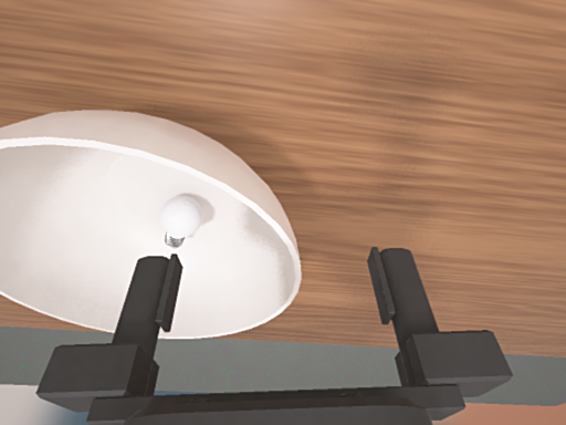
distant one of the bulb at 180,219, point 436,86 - the bulb at 180,219
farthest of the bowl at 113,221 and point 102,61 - the bowl at 113,221
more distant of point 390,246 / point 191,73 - point 390,246
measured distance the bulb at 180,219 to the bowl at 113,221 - 7.0 centimeters
